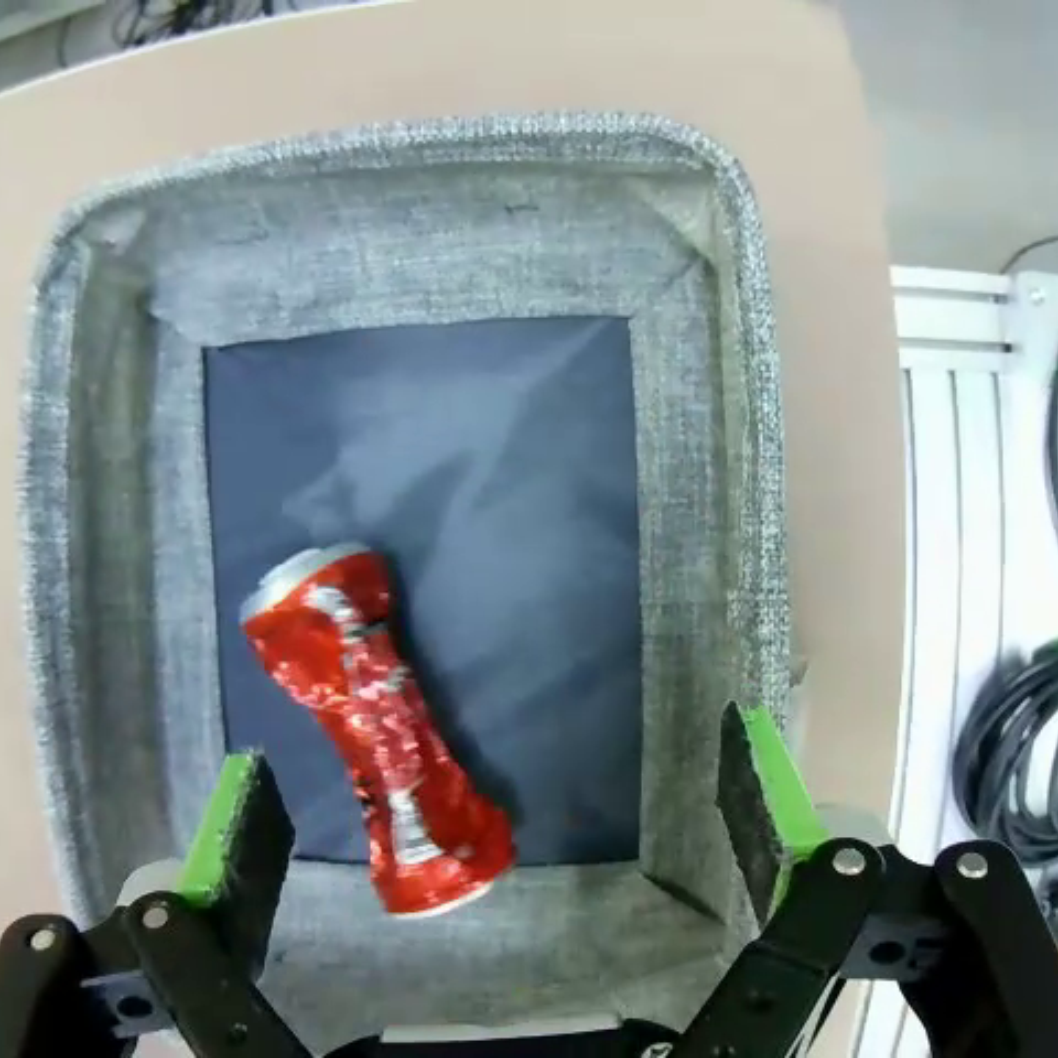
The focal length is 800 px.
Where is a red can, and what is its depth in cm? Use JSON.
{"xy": [380, 732], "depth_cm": 24.8}
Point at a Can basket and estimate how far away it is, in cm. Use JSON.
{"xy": [60, 552], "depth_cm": 23.4}
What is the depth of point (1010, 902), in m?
0.076
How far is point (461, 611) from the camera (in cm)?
28.4
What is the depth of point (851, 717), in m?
0.275
